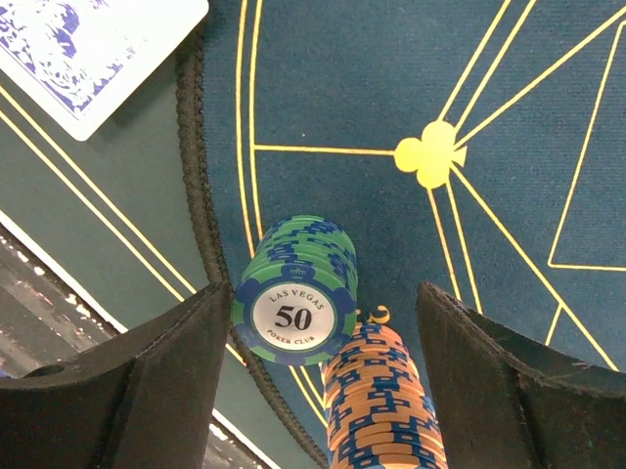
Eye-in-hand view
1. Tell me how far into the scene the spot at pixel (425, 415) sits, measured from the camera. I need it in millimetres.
About 142 millimetres from the camera.
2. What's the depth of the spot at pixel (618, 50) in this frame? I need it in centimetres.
Depth: 13.4 centimetres.
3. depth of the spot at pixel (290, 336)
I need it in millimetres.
About 130 millimetres from the camera.
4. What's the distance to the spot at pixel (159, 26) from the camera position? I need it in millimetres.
Its depth is about 127 millimetres.
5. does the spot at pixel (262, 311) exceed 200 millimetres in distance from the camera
Nope
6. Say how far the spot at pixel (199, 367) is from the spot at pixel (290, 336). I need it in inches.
Best guess: 1.2 inches.
